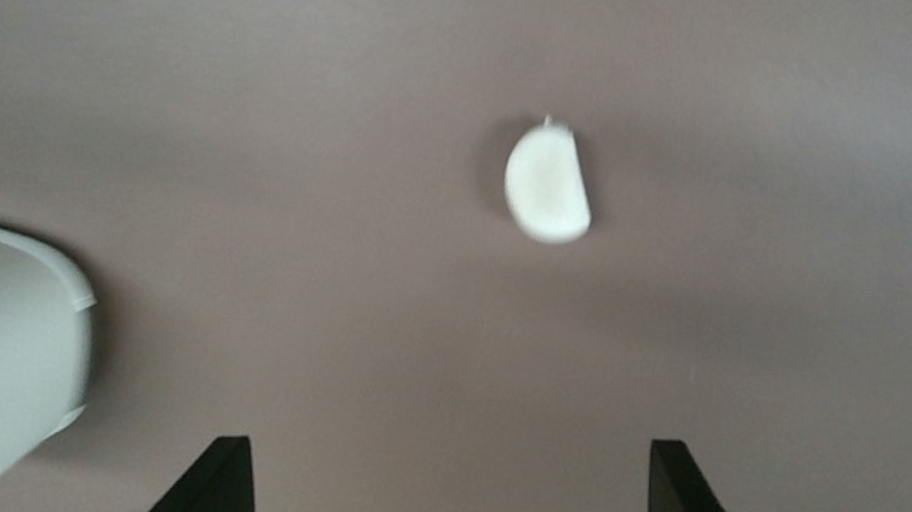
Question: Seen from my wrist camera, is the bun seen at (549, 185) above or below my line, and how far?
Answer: About 2.5 in up.

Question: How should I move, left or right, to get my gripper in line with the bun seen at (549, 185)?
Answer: Should be right.

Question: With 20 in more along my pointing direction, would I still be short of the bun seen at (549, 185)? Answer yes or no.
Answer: no

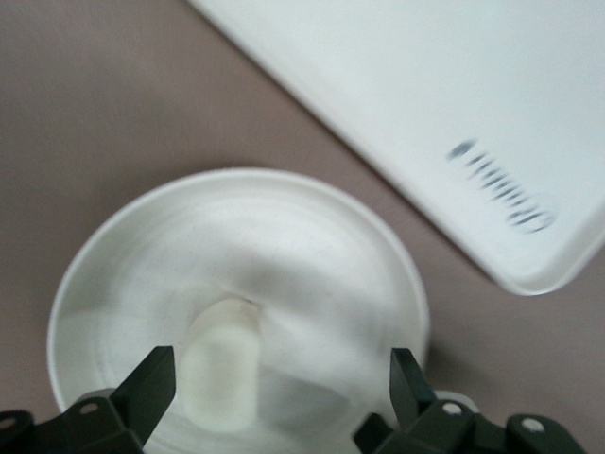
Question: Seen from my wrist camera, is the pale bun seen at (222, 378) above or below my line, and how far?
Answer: About 0.3 in down.

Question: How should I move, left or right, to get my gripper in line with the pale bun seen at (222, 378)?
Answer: Should be left.

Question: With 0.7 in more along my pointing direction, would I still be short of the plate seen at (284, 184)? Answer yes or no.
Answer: yes

